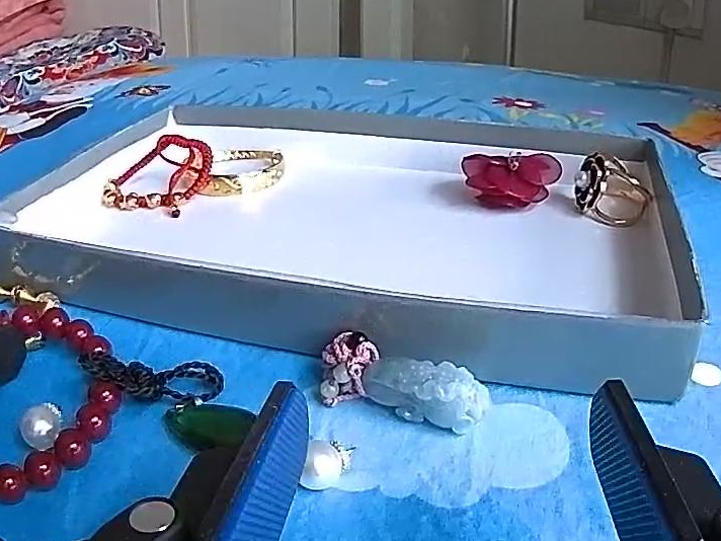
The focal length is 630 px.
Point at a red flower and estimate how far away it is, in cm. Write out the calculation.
Location: (502, 180)
Edge pixels: (466, 182), (556, 180)
Apparent span = √((556 − 466)² + (182 − 180)²) = 90 px
Physical span ≈ 4.3 cm
Distance = focal length × physical span ÷ apparent span = 630 × 4.3 ÷ 90 = 30.1 cm
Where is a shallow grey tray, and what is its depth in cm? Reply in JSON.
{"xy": [507, 344], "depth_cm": 18.4}
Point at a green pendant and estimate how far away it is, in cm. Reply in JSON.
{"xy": [204, 427], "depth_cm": 16.6}
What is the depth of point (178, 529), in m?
0.071
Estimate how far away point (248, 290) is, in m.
0.193
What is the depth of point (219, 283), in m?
0.195
